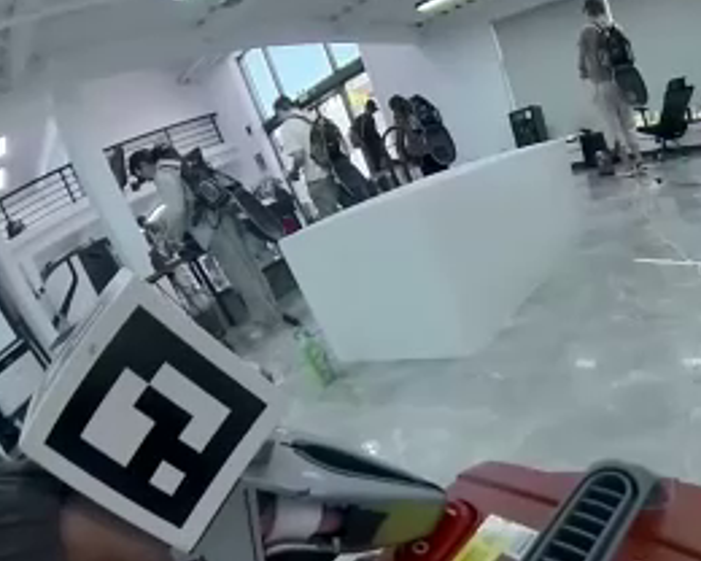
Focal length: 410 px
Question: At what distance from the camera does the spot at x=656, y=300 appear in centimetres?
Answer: 116.3 centimeters

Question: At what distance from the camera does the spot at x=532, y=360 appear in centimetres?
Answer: 114.9 centimeters

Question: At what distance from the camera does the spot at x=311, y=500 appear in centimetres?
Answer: 15.8 centimeters

